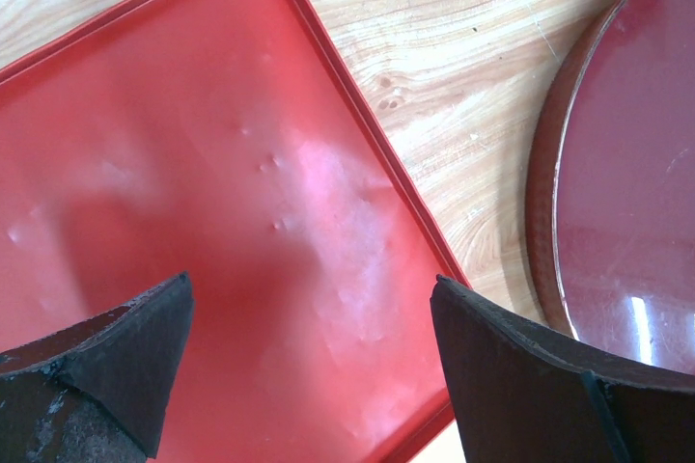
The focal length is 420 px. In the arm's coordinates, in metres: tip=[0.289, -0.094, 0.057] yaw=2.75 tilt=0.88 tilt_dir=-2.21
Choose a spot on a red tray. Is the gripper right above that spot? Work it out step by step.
Red tray: at (167, 149)
Going straight down, the gripper lands at: (281, 268)
Gap right in the image: about -0.052 m
Gap up in the image: about 0.052 m
Image right, in the arm's axes = (cos(yaw), sin(yaw)) = (cos(2.75), sin(2.75)) = (-0.924, 0.382)
Image up, in the arm's axes = (-sin(yaw), cos(yaw)) = (-0.382, -0.924)
Move = gap right * image right + gap up * image up = -0.052 * (-0.924, 0.382) + 0.052 * (-0.382, -0.924) = (0.028, -0.068) m
New position = tip + move = (0.289, -0.094) + (0.028, -0.068) = (0.317, -0.162) m
Distance to move = sqrt(0.028^2 + (-0.068)^2) = 0.074 m
Lined up (within 0.02 m)? 0.074 >= 0.02, so no
